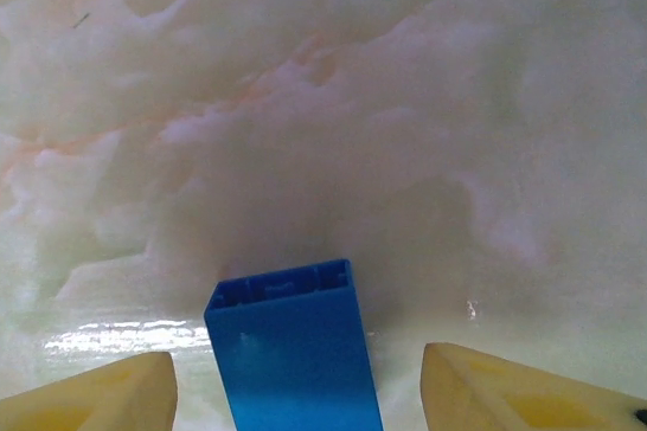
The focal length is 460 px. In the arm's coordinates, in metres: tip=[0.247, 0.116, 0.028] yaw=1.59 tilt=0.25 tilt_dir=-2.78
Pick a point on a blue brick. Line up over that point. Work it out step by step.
Blue brick: at (287, 335)
Where the gripper would land: (298, 362)
Offset right in the image ~ -0.003 m
Offset up in the image ~ 0.006 m
Image right, in the arm's axes = (cos(yaw), sin(yaw)) = (cos(1.59), sin(1.59)) = (-0.019, 1.000)
Image up, in the arm's axes = (-sin(yaw), cos(yaw)) = (-1.000, -0.019)
Move = offset right * image right + offset up * image up = -0.003 * (-0.019, 1.000) + 0.006 * (-1.000, -0.019) = (-0.006, -0.003) m
Target = tip + move = (0.247, 0.116) + (-0.006, -0.003) = (0.241, 0.113) m
Distance to move = sqrt((-0.006)**2 + (-0.003)**2) = 0.007 m
Lined up to begin with (within 0.02 m)? 0.007 < 0.02, so yes
